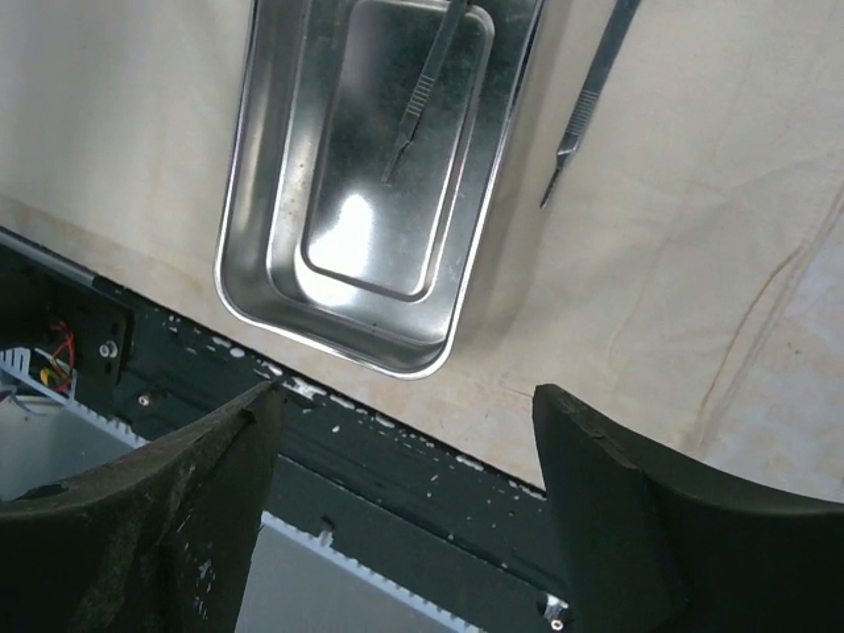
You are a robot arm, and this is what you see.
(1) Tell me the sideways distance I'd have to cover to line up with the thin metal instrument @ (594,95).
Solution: 0.096 metres to the right or so.
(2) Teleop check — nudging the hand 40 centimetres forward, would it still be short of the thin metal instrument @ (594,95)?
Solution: No.
